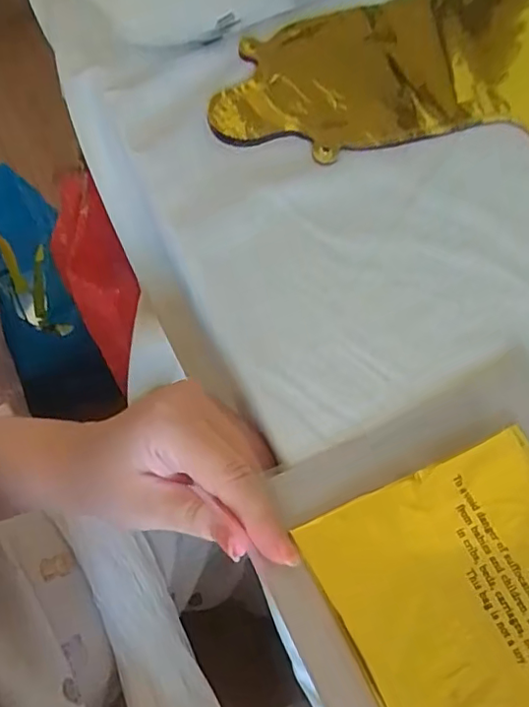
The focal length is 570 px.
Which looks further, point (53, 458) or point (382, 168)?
point (382, 168)

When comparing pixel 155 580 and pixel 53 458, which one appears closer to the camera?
pixel 53 458

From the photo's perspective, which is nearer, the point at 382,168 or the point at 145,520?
the point at 145,520

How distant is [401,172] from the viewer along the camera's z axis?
0.35 m

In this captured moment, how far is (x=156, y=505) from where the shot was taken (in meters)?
0.24

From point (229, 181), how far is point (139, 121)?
66 millimetres

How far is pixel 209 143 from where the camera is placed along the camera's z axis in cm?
35.4

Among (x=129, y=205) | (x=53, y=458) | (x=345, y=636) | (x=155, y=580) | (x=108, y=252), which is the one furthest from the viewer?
(x=108, y=252)

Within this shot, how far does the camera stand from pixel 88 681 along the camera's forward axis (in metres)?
0.39

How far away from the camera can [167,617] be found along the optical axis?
41.7 cm

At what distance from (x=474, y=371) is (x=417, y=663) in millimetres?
141

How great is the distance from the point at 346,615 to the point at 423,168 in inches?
10.25

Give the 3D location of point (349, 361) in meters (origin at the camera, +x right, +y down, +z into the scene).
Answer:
(0.042, 0.007, 0.280)

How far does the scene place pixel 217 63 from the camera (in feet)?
1.28

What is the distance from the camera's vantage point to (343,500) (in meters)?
0.24

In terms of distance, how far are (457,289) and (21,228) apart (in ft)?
2.97

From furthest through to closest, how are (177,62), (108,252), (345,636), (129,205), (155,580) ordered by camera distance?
(108,252) > (155,580) > (177,62) > (129,205) > (345,636)

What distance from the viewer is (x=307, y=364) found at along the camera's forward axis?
27.8 cm

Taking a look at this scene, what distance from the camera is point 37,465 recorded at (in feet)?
0.98

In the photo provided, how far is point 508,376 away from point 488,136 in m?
0.17

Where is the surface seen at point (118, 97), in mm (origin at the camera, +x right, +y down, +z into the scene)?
(-86, -145, 368)

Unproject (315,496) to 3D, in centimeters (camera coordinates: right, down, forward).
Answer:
(2.3, 6.5, 24.4)

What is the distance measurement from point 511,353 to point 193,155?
21.0 centimetres
